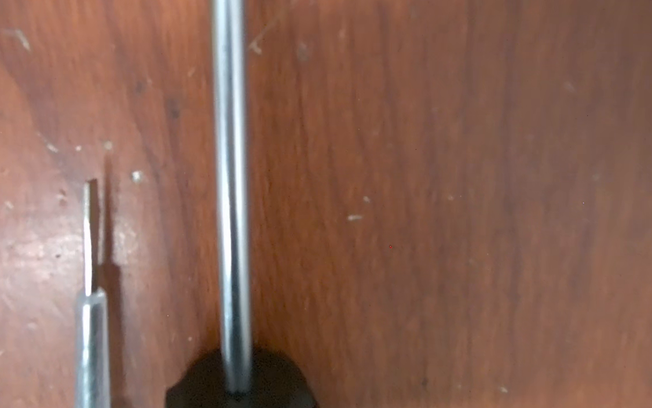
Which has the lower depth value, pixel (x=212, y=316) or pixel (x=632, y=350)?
pixel (x=212, y=316)
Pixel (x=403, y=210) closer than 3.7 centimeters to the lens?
No.
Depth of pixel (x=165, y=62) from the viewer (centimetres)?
6.4
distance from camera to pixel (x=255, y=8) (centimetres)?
6.4
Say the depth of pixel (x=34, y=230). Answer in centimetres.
6.9
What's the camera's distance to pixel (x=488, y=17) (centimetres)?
7.3
